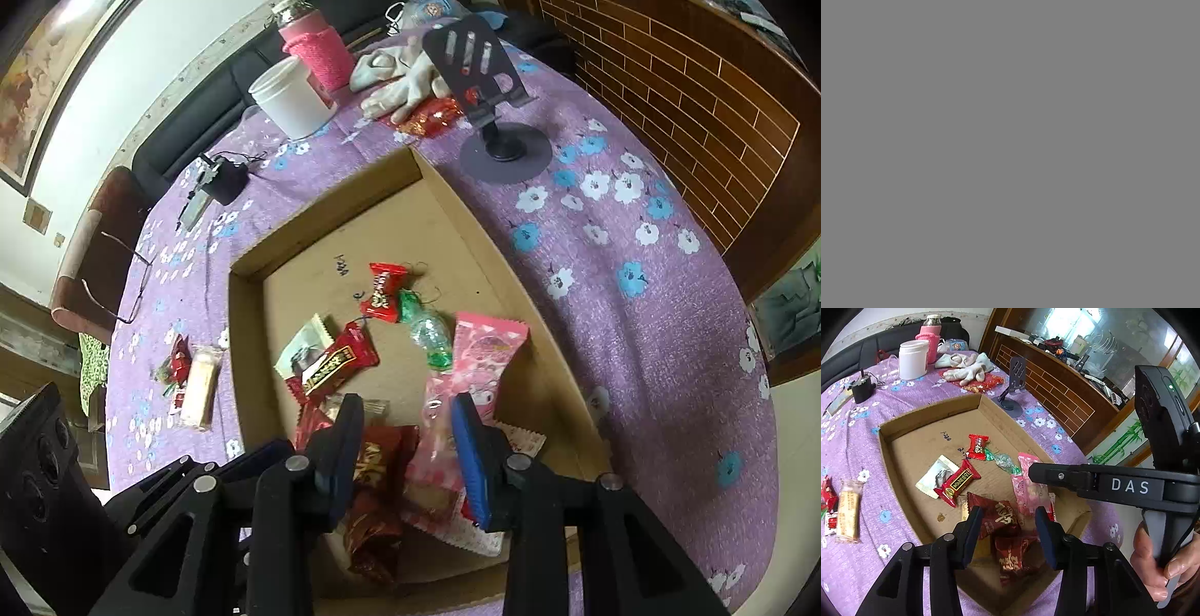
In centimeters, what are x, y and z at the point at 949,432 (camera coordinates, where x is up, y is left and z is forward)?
(6.7, 10.0, 22.8)

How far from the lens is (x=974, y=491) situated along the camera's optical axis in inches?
7.56

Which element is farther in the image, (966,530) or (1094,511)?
(1094,511)

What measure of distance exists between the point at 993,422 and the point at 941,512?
0.191 meters

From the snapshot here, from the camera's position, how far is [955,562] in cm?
6.2

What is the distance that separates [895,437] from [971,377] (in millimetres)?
251

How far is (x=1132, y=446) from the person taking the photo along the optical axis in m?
0.687

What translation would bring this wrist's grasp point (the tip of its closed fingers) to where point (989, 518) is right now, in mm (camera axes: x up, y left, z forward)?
(-14, 19, 14)

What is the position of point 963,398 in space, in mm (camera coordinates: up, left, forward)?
(135, 83, 237)

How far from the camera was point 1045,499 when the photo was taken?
7.32 inches

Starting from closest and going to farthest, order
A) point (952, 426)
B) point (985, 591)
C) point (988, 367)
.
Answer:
1. point (985, 591)
2. point (952, 426)
3. point (988, 367)

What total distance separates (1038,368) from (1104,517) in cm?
94.1

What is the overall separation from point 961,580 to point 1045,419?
35.0 cm

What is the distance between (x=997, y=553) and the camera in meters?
0.153

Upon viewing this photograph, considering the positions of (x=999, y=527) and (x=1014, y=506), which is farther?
(x=1014, y=506)

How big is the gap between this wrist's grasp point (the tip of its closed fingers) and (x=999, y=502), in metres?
0.032

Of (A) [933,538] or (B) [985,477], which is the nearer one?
(A) [933,538]

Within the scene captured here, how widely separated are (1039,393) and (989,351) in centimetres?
85.1

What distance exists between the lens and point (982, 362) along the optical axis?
335 mm

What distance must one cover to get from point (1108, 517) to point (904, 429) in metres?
0.433

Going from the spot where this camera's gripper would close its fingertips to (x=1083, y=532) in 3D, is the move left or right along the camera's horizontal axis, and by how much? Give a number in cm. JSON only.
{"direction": "right", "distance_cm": 10.8}

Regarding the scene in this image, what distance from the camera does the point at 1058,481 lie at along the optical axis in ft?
0.371

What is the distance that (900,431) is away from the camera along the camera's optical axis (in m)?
0.183

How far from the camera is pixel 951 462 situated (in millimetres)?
189

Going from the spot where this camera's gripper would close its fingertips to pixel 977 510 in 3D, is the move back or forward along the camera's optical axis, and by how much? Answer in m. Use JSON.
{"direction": "back", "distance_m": 0.021}

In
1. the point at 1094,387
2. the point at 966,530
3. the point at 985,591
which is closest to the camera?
the point at 966,530

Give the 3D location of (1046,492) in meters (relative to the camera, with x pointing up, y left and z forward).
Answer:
(-0.030, -0.052, 0.190)
